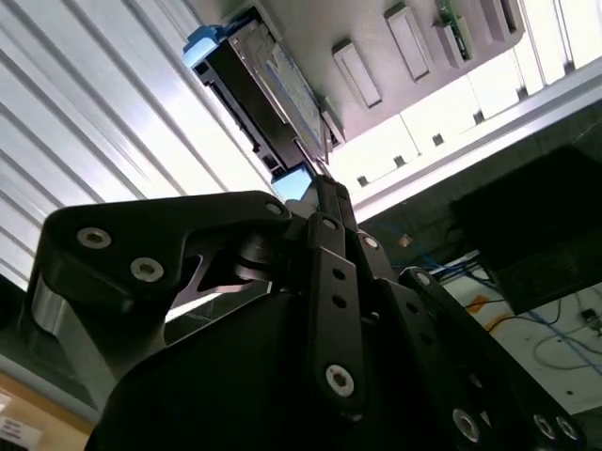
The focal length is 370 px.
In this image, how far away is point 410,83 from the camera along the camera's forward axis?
1.013 feet

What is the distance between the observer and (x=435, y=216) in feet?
4.32

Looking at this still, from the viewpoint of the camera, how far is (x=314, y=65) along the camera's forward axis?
0.991 ft

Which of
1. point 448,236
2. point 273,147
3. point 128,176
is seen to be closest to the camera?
point 273,147

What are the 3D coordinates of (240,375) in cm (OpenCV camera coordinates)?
(-1.1, 2.7, 6.6)

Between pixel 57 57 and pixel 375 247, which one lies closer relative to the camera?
pixel 375 247

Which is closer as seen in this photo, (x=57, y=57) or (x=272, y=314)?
(x=272, y=314)

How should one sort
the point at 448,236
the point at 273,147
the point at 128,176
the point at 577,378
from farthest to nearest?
the point at 577,378, the point at 448,236, the point at 128,176, the point at 273,147

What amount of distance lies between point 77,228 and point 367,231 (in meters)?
1.31

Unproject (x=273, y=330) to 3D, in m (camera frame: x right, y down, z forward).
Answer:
(-0.006, 0.022, 0.078)

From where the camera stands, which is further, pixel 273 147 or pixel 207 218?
pixel 273 147

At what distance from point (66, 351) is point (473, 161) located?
0.36m

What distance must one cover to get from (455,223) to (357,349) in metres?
1.37

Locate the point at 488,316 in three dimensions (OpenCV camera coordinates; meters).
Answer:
(0.740, 0.364, 1.450)

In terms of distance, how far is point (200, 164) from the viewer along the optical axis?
0.36 metres

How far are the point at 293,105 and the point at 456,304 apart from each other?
0.464ft

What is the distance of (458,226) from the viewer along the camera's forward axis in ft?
4.38

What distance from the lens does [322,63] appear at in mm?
301

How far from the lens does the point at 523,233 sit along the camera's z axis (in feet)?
3.44

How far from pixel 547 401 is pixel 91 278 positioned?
104 mm

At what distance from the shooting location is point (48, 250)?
2.75 inches

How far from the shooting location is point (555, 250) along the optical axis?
0.96 m

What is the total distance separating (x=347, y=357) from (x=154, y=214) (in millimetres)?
55
